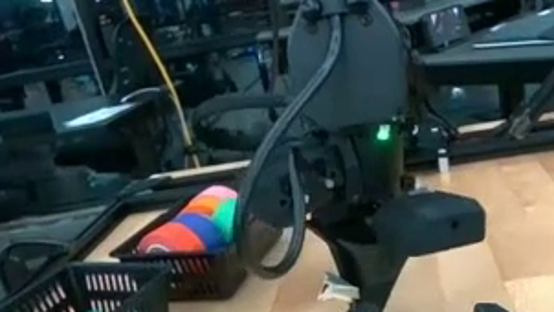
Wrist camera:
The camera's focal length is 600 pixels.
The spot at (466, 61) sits 110.0 cm from the camera.
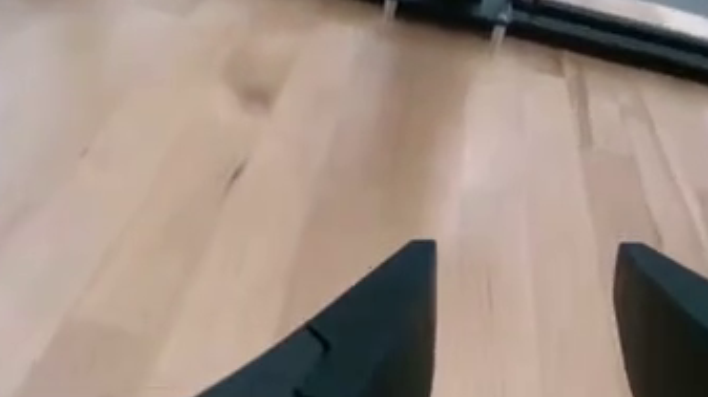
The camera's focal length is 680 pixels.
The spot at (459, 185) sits 46.9 cm from the camera.
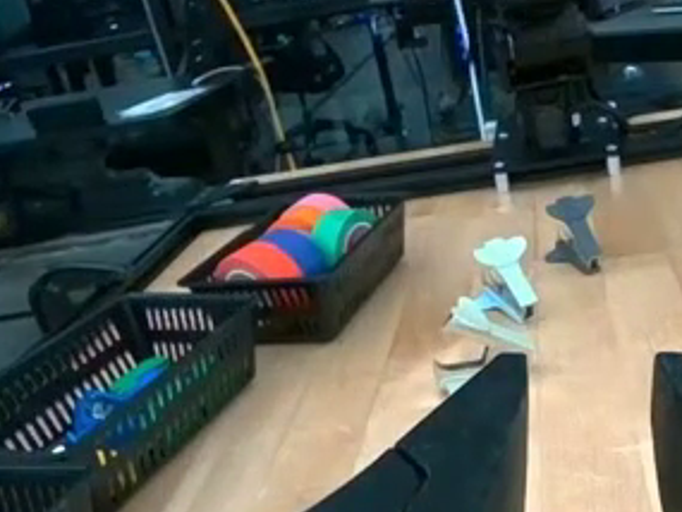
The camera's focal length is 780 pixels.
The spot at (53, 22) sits 363.5 cm from the camera.
